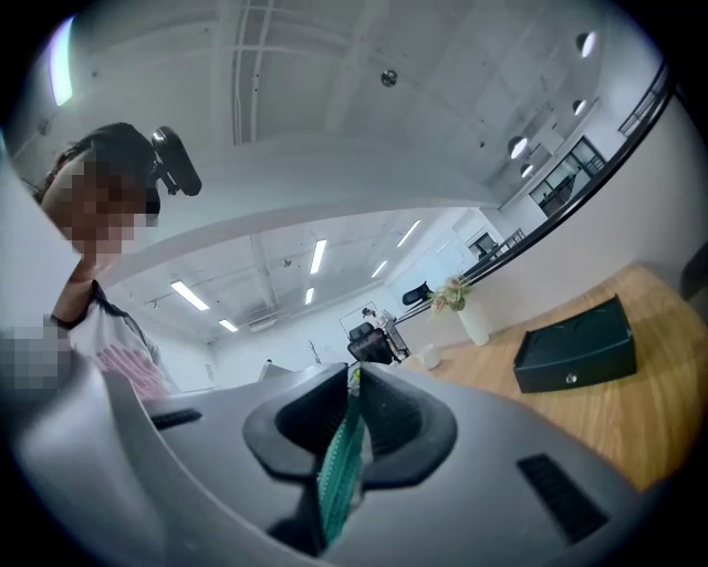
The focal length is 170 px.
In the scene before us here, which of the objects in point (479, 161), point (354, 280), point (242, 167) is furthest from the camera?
point (354, 280)

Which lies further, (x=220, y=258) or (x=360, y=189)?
(x=220, y=258)

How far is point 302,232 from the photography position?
3201 millimetres

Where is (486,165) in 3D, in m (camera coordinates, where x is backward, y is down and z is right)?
(-3.300, -3.168, 3.620)

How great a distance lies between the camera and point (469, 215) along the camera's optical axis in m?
3.95

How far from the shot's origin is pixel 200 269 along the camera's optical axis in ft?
8.28

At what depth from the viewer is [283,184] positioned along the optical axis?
1.34 meters

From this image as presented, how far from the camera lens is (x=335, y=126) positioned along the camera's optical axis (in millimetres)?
1815

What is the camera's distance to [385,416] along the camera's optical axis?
73 millimetres

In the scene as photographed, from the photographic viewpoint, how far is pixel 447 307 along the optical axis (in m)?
0.62

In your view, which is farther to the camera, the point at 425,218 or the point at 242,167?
the point at 425,218

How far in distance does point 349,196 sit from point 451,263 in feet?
13.47

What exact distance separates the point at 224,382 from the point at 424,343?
5.79 m

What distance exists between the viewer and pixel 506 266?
484mm

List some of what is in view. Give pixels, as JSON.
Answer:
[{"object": "teal zipper", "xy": [339, 466]}]

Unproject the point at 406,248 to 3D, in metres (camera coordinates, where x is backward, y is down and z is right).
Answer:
(-5.397, -1.093, 1.763)

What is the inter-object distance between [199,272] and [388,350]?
362.5cm

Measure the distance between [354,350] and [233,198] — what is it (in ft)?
6.59
